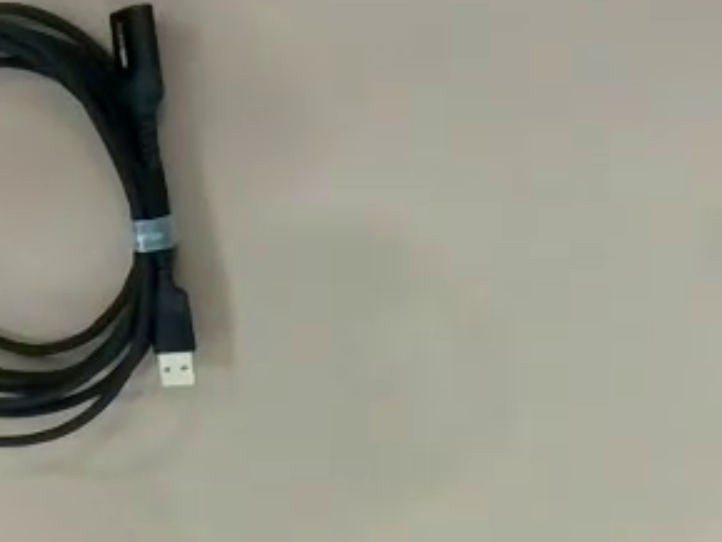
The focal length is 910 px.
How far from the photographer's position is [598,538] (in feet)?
1.04

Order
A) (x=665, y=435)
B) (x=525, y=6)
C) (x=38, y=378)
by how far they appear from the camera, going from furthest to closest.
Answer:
(x=38, y=378)
(x=665, y=435)
(x=525, y=6)

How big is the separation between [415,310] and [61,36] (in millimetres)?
157

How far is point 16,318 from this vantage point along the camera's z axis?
32.9cm

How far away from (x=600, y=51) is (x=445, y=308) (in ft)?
0.33

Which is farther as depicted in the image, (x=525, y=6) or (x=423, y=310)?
(x=423, y=310)

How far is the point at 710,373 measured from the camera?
0.975ft

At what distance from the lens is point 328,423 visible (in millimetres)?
321

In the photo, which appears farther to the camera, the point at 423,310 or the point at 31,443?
the point at 31,443

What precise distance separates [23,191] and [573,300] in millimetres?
199

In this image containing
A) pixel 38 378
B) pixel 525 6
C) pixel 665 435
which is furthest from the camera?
pixel 38 378

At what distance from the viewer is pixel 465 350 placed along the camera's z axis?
308mm

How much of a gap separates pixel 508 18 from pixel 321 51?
0.202 ft

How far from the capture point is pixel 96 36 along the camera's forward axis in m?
0.30

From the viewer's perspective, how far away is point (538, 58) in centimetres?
28.3

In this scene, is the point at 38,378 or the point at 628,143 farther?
the point at 38,378

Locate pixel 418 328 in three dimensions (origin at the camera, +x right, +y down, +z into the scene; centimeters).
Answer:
(2.0, 1.9, 30.9)

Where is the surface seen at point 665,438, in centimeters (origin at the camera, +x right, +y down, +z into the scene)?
(10.8, 5.7, 30.5)

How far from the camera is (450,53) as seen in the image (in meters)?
0.29

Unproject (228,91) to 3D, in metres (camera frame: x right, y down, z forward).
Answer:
(-0.044, -0.061, 0.299)

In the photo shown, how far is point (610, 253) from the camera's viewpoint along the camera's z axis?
294 mm

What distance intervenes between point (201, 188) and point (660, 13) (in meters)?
0.16

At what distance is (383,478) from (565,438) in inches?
2.67
